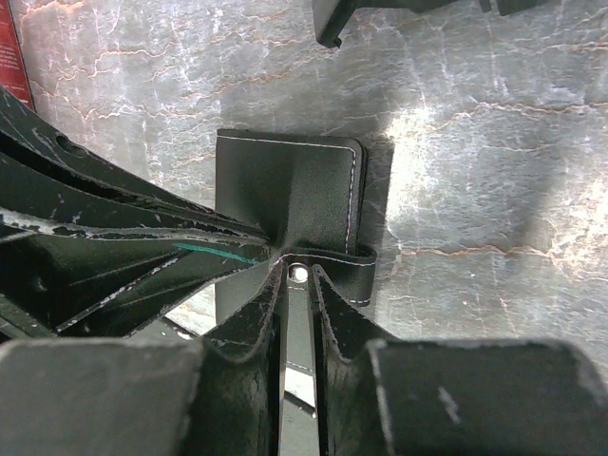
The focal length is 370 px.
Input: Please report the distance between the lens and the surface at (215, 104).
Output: approximately 7.4 in
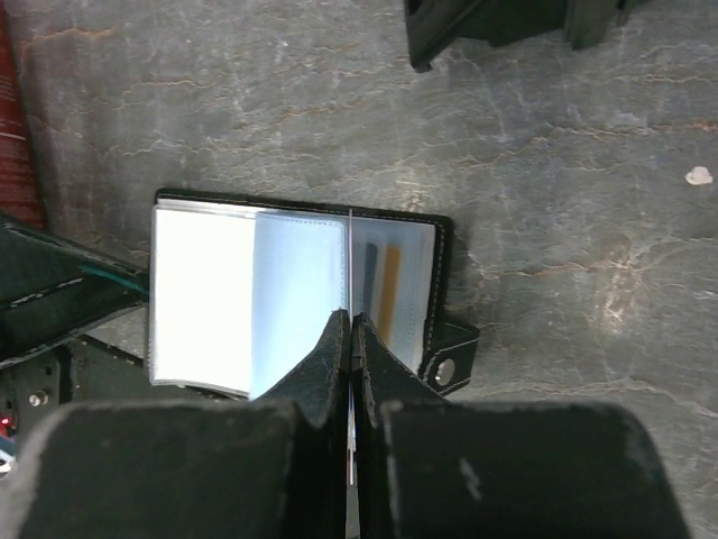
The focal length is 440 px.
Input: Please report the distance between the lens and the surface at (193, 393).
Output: approximately 9.8 in
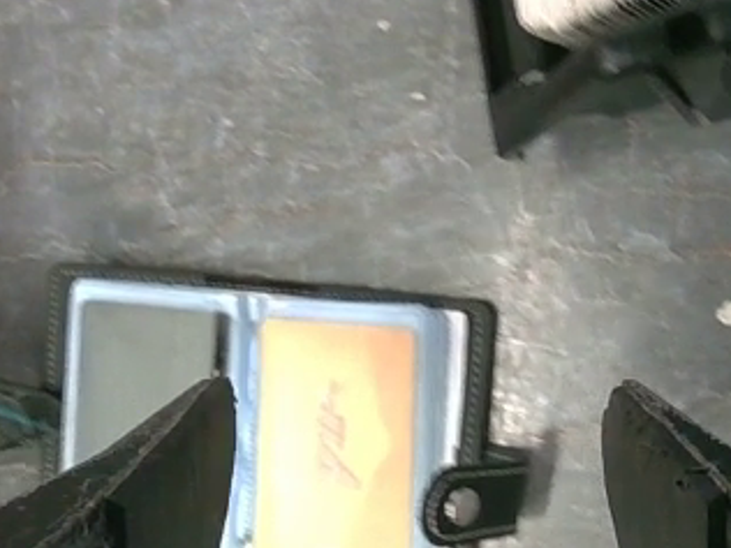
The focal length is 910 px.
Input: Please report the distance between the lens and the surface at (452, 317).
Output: approximately 10.4 in
